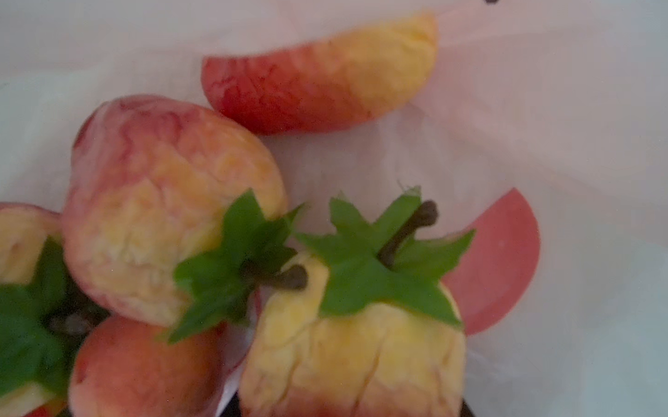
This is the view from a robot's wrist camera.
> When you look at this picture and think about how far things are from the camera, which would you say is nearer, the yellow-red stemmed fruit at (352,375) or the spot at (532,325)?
The yellow-red stemmed fruit at (352,375) is the nearer one.
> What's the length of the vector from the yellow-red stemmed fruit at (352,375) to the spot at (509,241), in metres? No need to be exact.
Best guess: 0.07 m.
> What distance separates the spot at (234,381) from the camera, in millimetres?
Roughly 101 mm from the viewpoint.
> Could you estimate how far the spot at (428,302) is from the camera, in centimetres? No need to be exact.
That's 7 cm.
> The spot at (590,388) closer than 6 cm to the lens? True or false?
False.
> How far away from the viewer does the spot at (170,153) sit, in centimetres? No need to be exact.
8 cm.
